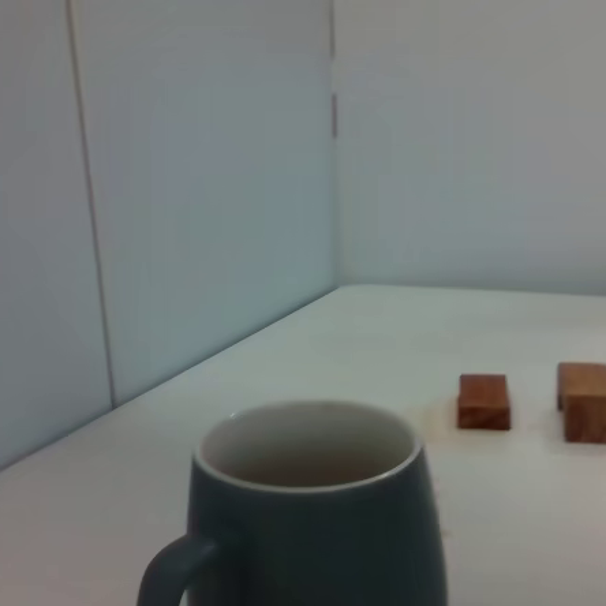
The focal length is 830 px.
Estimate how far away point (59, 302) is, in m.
0.513
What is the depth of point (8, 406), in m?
0.485
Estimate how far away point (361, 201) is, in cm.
85.9
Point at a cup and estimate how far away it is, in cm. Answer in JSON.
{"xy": [309, 553], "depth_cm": 24.6}
